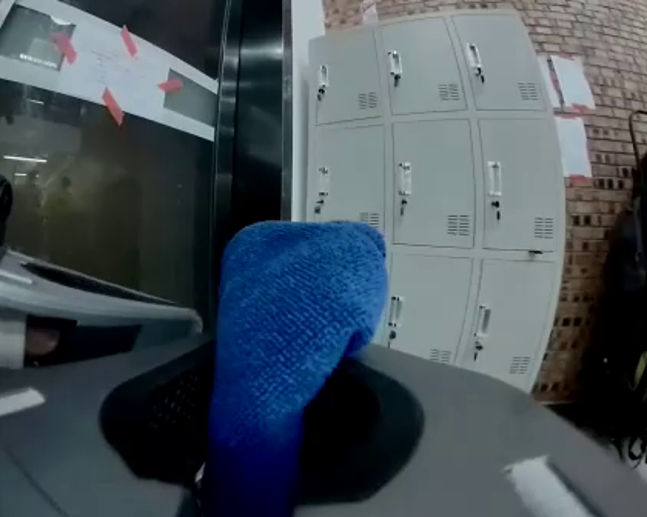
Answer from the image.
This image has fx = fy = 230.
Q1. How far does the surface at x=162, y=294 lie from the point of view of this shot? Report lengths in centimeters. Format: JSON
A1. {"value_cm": 59.7}

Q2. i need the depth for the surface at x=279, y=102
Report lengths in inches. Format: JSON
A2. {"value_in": 27.2}

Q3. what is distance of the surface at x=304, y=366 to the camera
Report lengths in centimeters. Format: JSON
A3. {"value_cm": 7.2}

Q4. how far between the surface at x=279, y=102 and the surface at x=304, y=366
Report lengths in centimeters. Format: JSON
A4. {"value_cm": 85.7}

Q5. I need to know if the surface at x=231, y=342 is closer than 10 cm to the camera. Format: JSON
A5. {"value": true}

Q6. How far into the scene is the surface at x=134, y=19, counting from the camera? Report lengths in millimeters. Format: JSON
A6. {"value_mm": 297}

